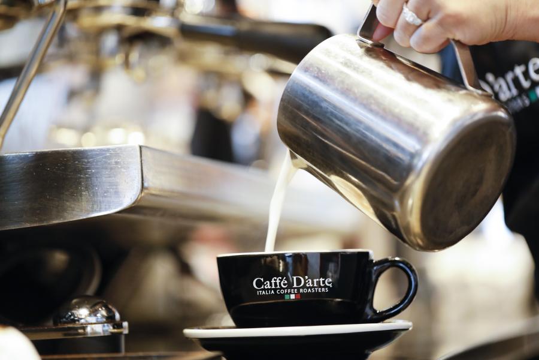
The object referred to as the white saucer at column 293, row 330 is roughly 5.4 in long.
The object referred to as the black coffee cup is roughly 4.9 in long.
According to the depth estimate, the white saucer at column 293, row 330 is 24.8 in from the camera.
